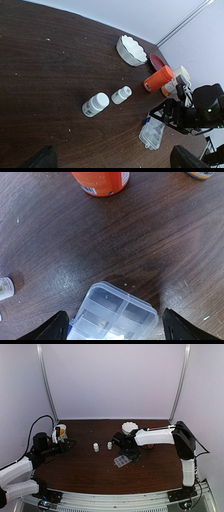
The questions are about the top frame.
[INFO] the box at pixel column 154, row 132 forward offset from the fingertips along the gripper's axis: 22 centimeters.
[INFO] the orange bottle at pixel column 158, row 78 separation from fingertips: 41 centimeters.
[INFO] gripper lateral delta to the box at pixel column 154, row 132: Right by 11 centimeters.
